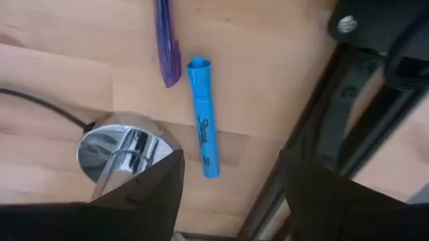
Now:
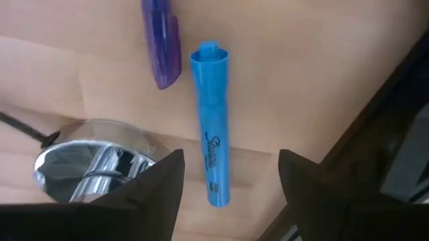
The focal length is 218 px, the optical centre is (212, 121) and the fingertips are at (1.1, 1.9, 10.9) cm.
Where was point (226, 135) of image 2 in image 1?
[213, 120]
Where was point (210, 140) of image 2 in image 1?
[201, 122]
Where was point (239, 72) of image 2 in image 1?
[220, 76]
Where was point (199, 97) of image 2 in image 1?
[193, 92]
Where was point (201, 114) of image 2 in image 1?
[194, 104]
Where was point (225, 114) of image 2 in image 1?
[212, 104]
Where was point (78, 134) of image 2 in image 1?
[108, 122]
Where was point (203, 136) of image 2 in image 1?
[196, 120]
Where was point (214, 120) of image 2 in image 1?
[203, 108]
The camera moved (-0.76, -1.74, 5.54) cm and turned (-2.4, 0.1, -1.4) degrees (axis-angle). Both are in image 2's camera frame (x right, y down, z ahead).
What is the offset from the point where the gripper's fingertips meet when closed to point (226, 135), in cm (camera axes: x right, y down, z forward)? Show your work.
Match in image 1: (213, 120)
Lens distortion: small
Corrected for the turn = (213, 120) rotated by (2.4, -0.1, 1.4) degrees = (213, 111)
Parallax in y = 111 - 135 = -24 px
Pixels from centre = 111 - 121 = -10 px
Depth = (focal length · move down - pixels from centre · move ahead) / parallax = (218 · (-1.74) - (-10) · 5.54) / (-24) = (-379.32 - (-55.4)) / (-24) = -323.92 / (-24) = 13.5 cm
Right of the camera = (x - centre x) · depth / focal length = (226 - 212) · 13.5 / 218 = 0.9 cm
Down from the camera = (y - centre y) · depth / focal length = (135 - 121) · 13.5 / 218 = 0.9 cm
From the fingertips = (right, down, depth) - fingertips = (0.9, 0.9, 13.5) - (1.1, 1.9, 10.9) = (-0.2, -1.0, 2.6) cm
Between the fingers? no
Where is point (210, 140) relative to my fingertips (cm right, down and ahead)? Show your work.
Match in image 1: (201, 122)
Lens distortion: small
Corrected for the turn = (201, 122) rotated by (2.4, -0.1, 1.4) degrees = (201, 113)
Parallax in y = 113 - 140 = -27 px
Pixels from centre = 113 - 121 = -8 px
Depth = (focal length · move down - pixels from centre · move ahead) / parallax = (218 · (-1.74) - (-8) · 5.54) / (-27) = (-379.32 - (-44.32)) / (-27) = -335 / (-27) = 12.4 cm
Right of the camera = (x - centre x) · depth / focal length = (210 - 212) · 12.4 / 218 = -0.1 cm
Down from the camera = (y - centre y) · depth / focal length = (140 - 121) · 12.4 / 218 = 1.1 cm
From the fingertips = (right, down, depth) - fingertips = (-0.1, 1.1, 12.4) - (1.1, 1.9, 10.9) = (-1.2, -0.8, 1.5) cm
Between the fingers? no
